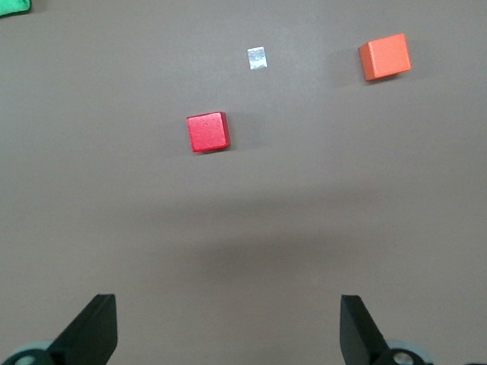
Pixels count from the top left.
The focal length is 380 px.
Determine the physical width of the red block at <207, 129>. -> Maybe 53 millimeters.
Determine the physical width of the orange cube at <384, 55>. -> Maybe 59 millimeters.
